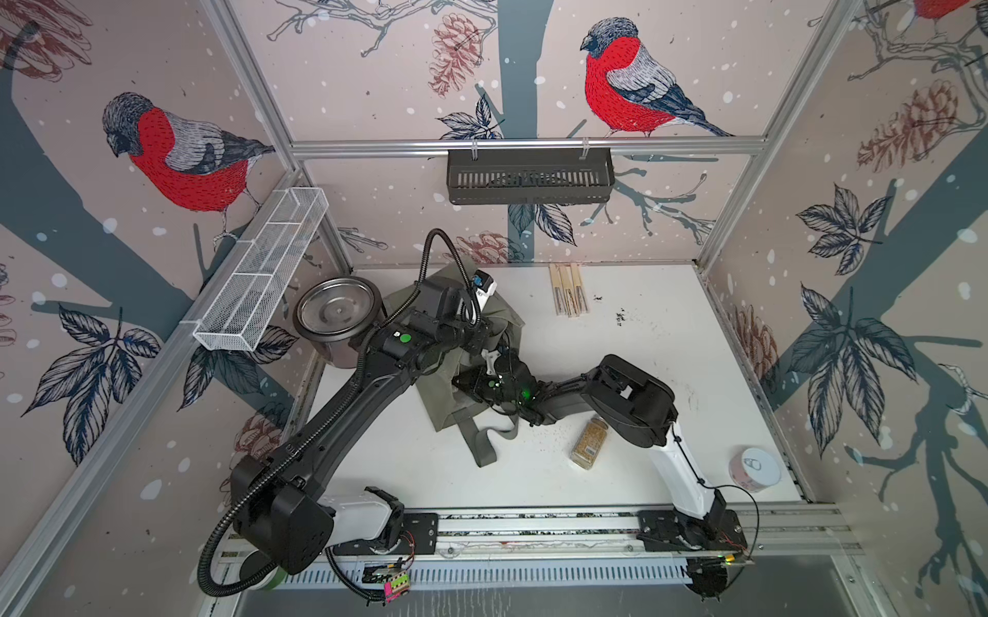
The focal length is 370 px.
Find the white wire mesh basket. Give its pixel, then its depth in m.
(275, 247), 0.845 m
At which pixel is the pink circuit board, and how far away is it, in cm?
(395, 581), 67.7 cm
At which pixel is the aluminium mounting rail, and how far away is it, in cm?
(773, 531), 76.3 cm
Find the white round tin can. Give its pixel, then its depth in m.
(751, 469), 0.774 m
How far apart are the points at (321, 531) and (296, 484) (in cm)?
8.4
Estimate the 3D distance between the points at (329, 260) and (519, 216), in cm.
62.4
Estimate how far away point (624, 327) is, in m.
1.083
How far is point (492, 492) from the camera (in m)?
0.827
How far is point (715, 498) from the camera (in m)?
0.647
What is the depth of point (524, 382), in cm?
77.9
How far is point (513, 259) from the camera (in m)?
1.264
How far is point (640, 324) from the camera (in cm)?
108.4
